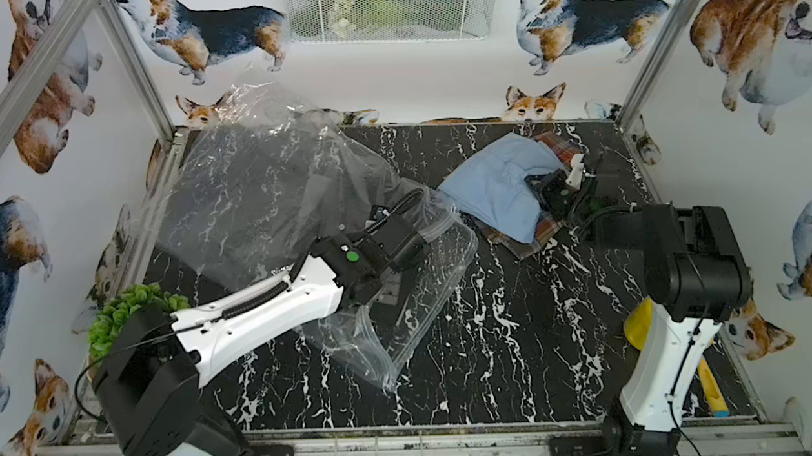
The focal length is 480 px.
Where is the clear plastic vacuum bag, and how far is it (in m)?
(273, 175), 1.148 m
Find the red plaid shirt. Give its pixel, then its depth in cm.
(565, 153), 114.1 cm
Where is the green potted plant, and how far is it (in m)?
(150, 295), 0.759 m
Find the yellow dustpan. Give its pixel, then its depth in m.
(710, 391), 0.816 m
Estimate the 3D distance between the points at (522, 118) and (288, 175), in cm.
63.0
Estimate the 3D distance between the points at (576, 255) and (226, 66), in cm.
88.0
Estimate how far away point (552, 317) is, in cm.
91.9
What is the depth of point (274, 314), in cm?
49.6
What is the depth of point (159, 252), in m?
1.01
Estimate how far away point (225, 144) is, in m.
1.15
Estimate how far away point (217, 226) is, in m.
1.05
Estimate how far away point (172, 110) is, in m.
1.22
